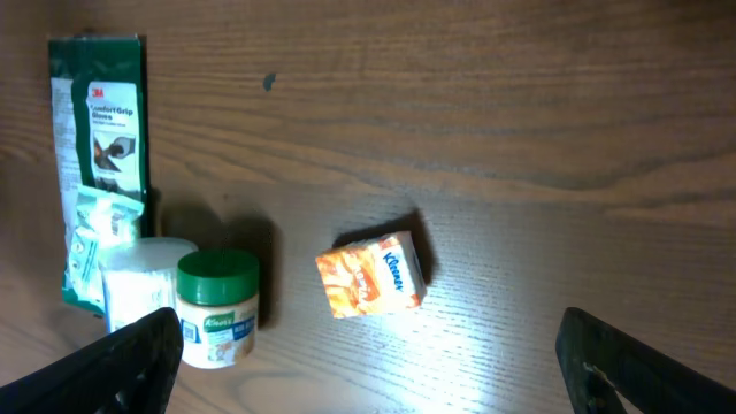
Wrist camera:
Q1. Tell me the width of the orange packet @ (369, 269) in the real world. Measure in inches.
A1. 2.1 inches.

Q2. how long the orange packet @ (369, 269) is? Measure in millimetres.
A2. 74 millimetres.

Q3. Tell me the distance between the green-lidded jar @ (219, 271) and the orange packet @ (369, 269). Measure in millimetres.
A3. 124 millimetres.

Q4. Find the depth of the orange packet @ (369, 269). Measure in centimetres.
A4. 26.6 centimetres.

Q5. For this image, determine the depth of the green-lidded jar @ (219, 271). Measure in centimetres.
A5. 29.7 centimetres.

